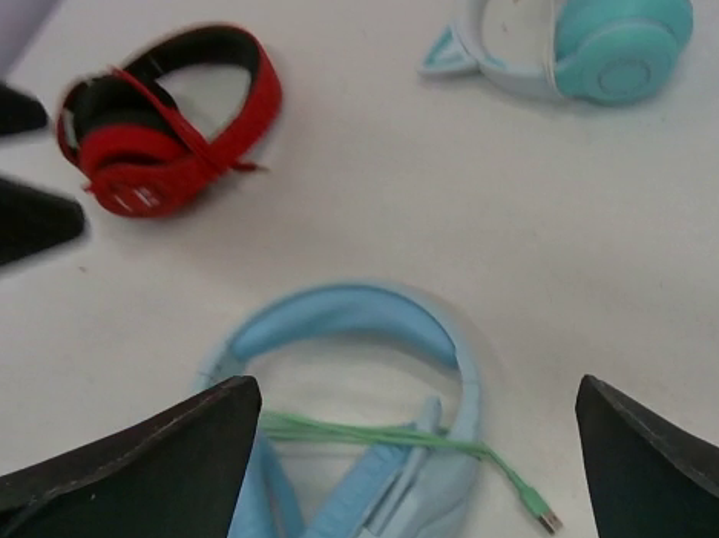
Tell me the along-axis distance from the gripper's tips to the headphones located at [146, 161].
11.6 inches
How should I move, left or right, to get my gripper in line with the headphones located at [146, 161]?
left
